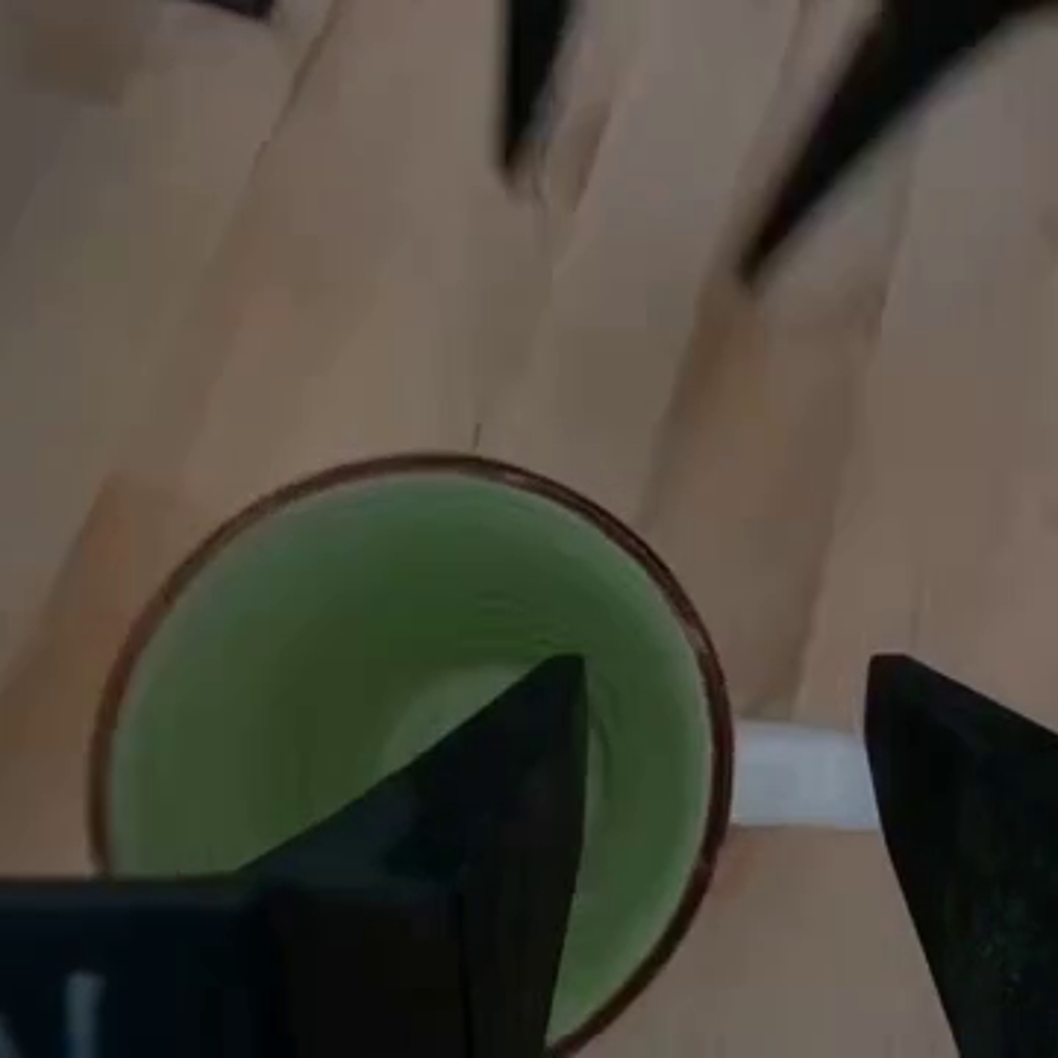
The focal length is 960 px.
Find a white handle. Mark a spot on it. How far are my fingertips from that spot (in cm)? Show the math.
Where the fingertips would meet: at (741, 704), depth: about 11.0 cm
White handle: at (800, 768), depth: about 23.6 cm
Ahead = object depth - fingertip depth = 23.6 - 11.0 = 12.6 cm
Right of the fingertips: about 2.7 cm
Down from the fingertips: about 3.8 cm
Total distance = sqrt(ahead^2 + right^2 + down^2) = sqrt(12.6^2 + 2.7^2 + 3.8^2) = 13.4 cm
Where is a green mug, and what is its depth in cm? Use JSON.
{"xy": [421, 571], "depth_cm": 14.8}
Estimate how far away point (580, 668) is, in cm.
10.3
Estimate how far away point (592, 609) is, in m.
0.15
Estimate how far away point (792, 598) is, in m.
0.25
